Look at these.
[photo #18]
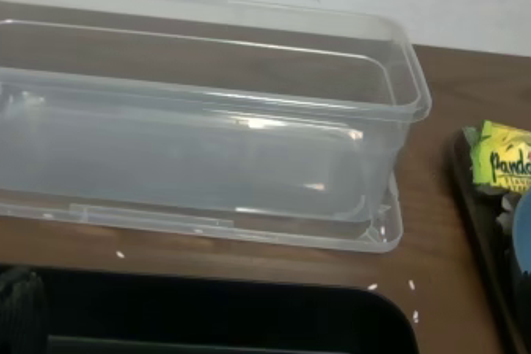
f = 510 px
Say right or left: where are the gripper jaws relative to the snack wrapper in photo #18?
left
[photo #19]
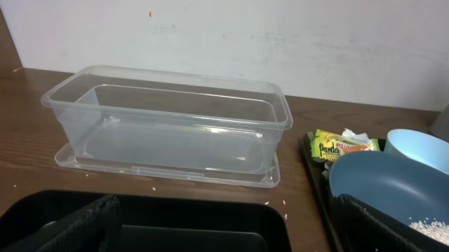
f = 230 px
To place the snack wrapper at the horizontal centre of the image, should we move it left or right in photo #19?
left
